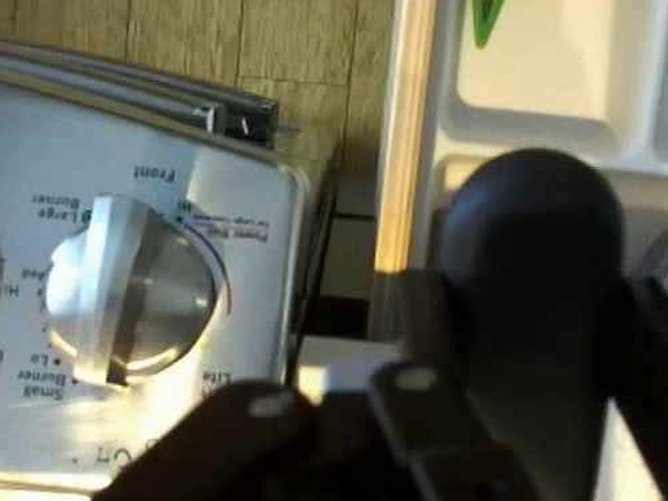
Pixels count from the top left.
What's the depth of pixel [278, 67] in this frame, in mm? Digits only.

1209

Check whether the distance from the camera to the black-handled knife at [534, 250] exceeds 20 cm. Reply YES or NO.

NO

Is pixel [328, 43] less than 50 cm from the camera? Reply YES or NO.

NO

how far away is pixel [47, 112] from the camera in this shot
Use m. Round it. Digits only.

0.32

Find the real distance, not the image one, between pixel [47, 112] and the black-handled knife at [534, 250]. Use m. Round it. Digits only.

0.21

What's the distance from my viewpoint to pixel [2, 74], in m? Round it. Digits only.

0.33

